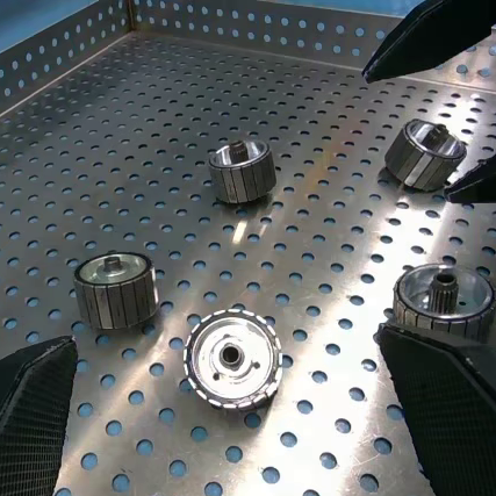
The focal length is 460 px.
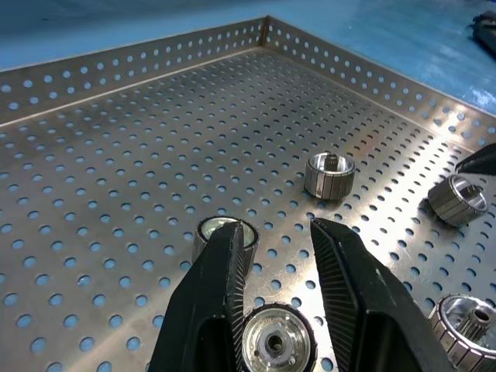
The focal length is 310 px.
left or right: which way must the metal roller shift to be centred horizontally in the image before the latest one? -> Right.
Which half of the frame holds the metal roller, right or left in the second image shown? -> Right.
